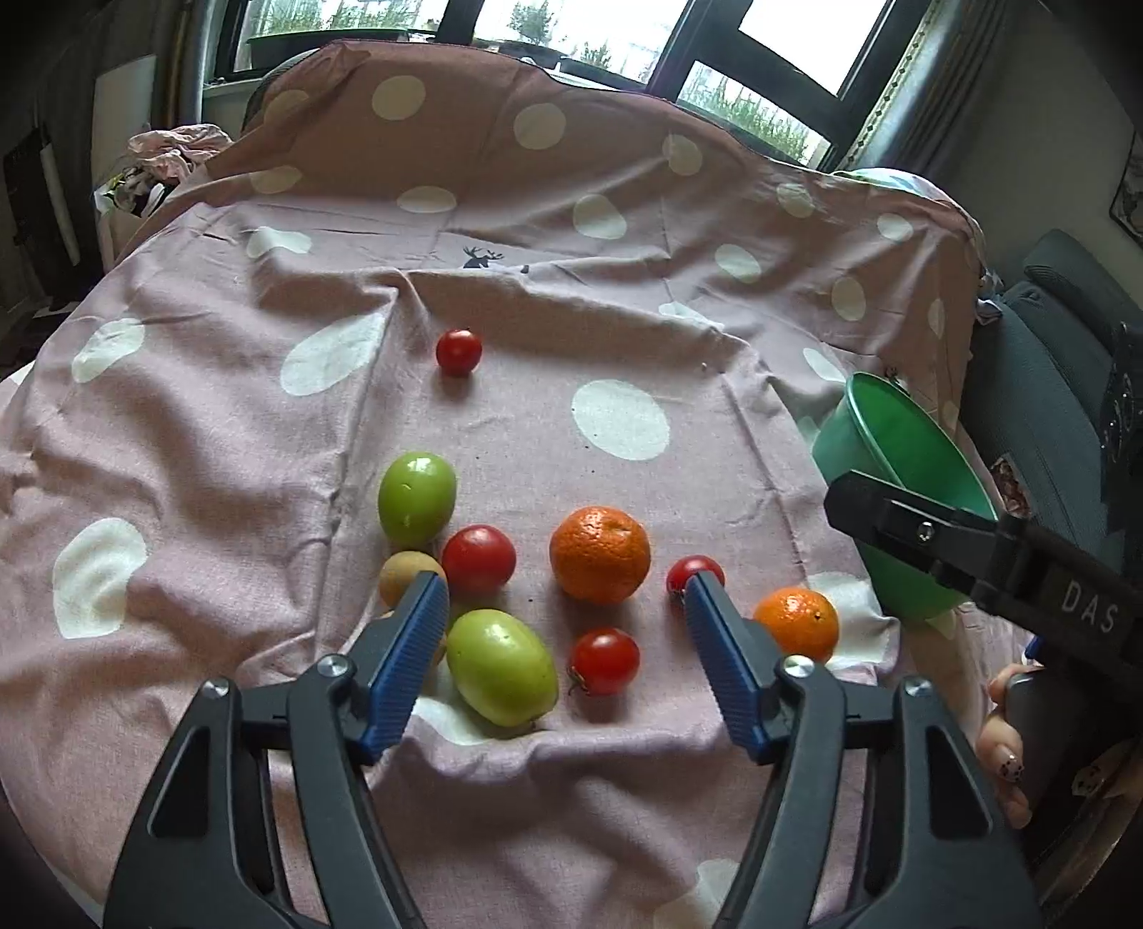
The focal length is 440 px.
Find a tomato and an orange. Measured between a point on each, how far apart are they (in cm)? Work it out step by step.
Tomato: pixel (605, 656), depth: about 15.1 cm
Orange: pixel (601, 553), depth: about 16.5 cm
Difference in the image plane: about 3.7 cm
Depth difference = 16.5 - 15.1 = 1.4 cm
Total distance = sqrt(difference in the image plane^2 + depth difference^2) = sqrt(3.7^2 + 1.4^2) = 4.0 cm
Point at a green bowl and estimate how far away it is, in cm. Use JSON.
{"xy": [871, 436], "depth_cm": 21.4}
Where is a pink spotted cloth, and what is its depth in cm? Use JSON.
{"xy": [672, 298], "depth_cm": 41.2}
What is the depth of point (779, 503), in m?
0.24
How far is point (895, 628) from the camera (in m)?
0.18
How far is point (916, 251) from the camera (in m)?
0.48
